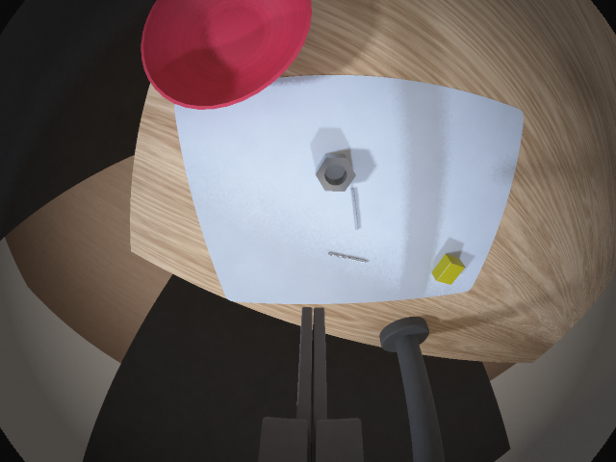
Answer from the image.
Q1. How far apart, point to point, are the bowl at (220, 47) and the nut at (339, 182)?
(A) 2.1 inches
(B) 3.8 inches
(C) 6.8 inches
A1. C

Q2. Tell me which of pixel (296, 65) and pixel (246, 186) sits nearer to the lens.
(A) pixel (246, 186)
(B) pixel (296, 65)
A2. B

Q3. Estimate depth: the nut at (339, 182).
(A) 8.2 inches
(B) 4.1 inches
A3. A

